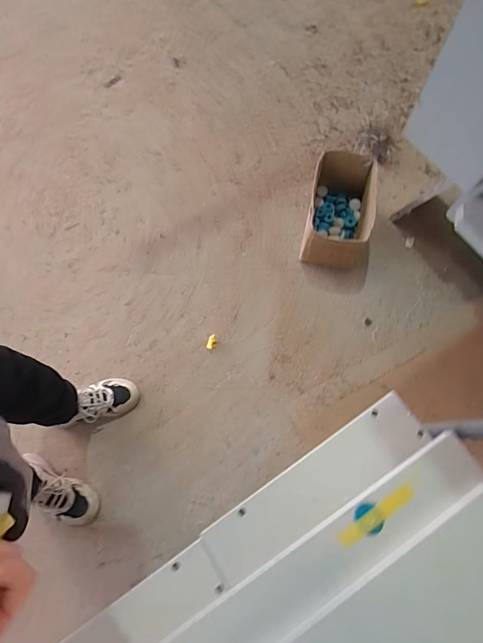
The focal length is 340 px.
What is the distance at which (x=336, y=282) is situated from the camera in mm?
1005

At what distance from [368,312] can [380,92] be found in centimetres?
101.0

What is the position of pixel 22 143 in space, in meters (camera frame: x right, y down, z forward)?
(-0.823, -0.667, 1.274)

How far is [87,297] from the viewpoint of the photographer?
101.2cm

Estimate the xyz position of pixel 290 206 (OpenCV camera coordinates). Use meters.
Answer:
(0.159, -0.374, 1.105)

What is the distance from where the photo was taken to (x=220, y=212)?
43.08 inches

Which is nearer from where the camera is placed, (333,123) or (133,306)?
(133,306)

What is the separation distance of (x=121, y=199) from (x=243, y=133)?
19.14 inches

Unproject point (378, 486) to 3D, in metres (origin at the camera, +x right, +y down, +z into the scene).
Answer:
(0.168, 0.203, 0.417)

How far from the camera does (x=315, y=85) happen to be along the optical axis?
1315mm

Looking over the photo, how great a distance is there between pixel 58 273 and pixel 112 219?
0.806 feet

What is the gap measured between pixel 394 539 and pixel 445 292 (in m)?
0.83

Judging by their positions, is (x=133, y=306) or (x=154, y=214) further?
(x=154, y=214)

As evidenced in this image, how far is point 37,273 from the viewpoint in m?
1.05

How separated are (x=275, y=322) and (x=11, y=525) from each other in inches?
30.72

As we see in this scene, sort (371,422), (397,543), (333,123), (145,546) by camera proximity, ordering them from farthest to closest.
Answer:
(333,123)
(145,546)
(371,422)
(397,543)

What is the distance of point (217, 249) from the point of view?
106.1cm

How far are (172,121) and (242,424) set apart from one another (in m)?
1.07

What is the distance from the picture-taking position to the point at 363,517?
0.40 meters

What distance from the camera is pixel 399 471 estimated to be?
42.3 centimetres

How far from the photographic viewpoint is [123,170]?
1.17 meters

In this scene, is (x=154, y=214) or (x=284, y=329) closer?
(x=284, y=329)

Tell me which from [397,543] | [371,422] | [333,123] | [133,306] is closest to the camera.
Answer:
[397,543]
